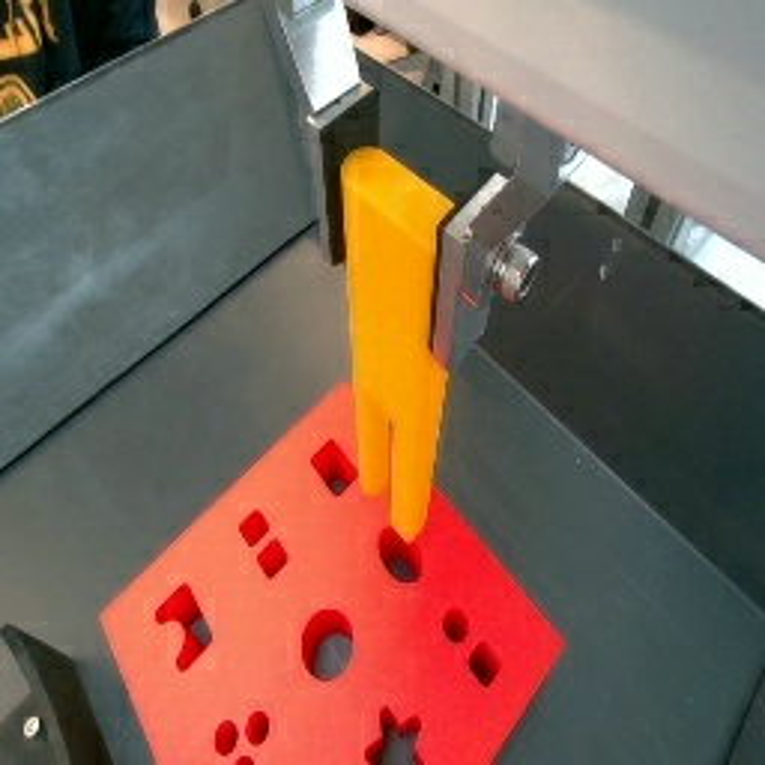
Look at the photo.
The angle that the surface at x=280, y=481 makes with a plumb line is 89 degrees.
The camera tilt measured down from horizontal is 54 degrees.
